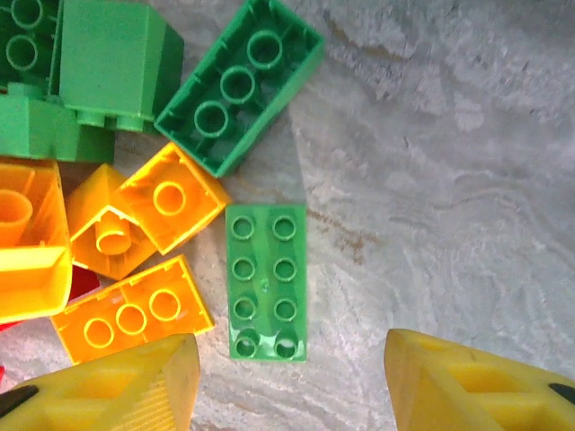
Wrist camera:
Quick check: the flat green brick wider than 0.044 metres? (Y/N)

N

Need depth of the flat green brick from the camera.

0.137 metres

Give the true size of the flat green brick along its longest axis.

0.062 metres

